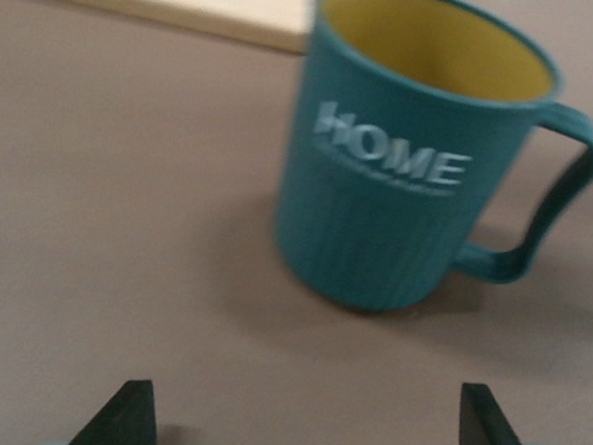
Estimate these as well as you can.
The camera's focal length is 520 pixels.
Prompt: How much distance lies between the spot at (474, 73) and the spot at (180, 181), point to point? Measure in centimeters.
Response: About 13.1 centimeters.

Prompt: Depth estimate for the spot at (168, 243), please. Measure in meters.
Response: Depth: 0.206 meters.

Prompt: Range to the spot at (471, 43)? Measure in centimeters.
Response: About 18.3 centimeters.

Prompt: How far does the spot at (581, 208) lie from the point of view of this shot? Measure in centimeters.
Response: Somewhere near 27.1 centimeters.

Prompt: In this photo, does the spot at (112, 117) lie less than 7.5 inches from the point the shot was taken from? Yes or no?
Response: no

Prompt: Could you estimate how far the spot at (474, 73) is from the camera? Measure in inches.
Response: The spot at (474, 73) sits about 7.3 inches away.

